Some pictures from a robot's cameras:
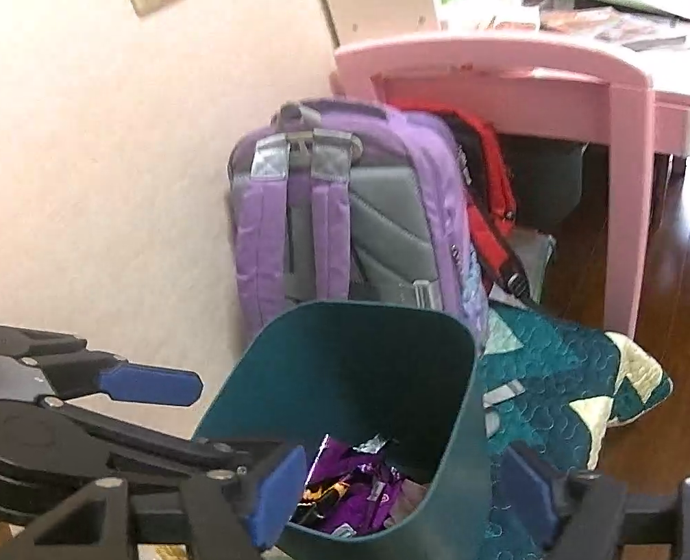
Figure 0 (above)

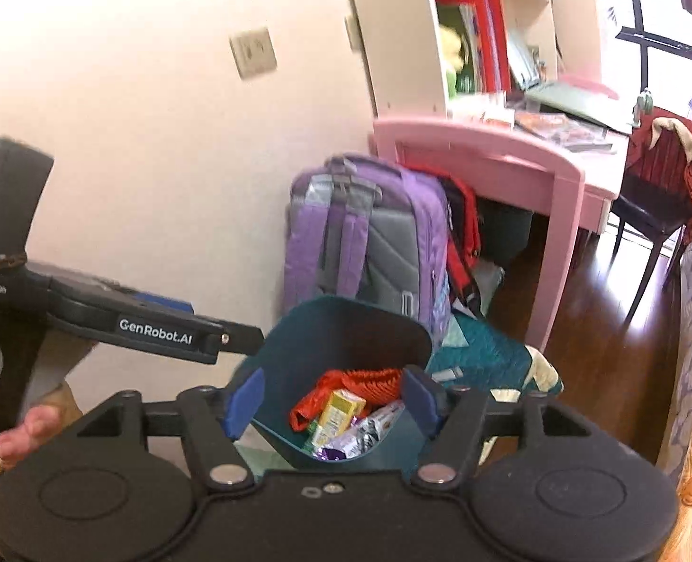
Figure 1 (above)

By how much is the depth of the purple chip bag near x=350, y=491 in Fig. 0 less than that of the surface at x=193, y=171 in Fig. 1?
0.134 metres
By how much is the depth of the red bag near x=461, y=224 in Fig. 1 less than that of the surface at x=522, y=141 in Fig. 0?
0.273 metres
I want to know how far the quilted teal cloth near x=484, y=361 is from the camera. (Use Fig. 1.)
0.711 metres
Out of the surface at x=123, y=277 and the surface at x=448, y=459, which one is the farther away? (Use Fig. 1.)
the surface at x=123, y=277
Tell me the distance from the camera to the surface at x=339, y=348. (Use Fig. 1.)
0.583 metres
